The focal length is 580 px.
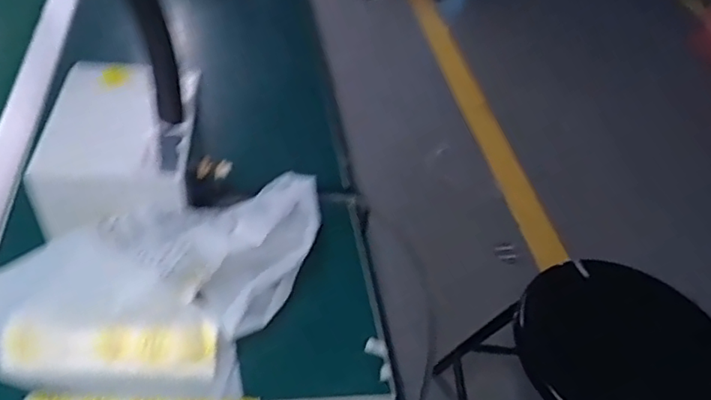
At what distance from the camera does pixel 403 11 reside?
234.7cm

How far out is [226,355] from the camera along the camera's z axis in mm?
452

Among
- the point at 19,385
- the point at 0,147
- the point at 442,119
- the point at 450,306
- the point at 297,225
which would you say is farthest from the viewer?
the point at 442,119

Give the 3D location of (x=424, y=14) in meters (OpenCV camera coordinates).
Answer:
(0.279, -0.757, 2.391)

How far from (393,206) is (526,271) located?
399 mm

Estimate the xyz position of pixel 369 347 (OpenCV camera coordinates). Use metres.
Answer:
(0.011, 0.128, 0.506)

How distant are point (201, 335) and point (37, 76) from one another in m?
0.41

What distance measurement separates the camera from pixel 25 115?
0.61 metres

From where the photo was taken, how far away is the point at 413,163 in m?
1.72

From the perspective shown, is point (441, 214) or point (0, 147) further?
point (441, 214)

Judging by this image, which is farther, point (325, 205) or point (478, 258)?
point (478, 258)

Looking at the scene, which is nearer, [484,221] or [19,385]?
[19,385]

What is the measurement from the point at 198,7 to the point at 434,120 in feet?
2.97

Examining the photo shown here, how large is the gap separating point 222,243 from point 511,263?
1284 millimetres

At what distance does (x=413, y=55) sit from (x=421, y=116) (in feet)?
1.46

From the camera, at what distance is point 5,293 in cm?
43.9

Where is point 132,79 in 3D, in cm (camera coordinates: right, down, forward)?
(-22.2, -12.0, 55.6)

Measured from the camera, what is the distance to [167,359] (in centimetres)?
43.6

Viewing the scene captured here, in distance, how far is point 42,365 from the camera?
42.6cm

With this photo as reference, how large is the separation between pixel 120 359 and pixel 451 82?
6.494ft

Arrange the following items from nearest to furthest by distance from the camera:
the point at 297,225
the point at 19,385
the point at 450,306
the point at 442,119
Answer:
1. the point at 19,385
2. the point at 297,225
3. the point at 450,306
4. the point at 442,119

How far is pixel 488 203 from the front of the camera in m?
1.69

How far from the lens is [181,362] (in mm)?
439
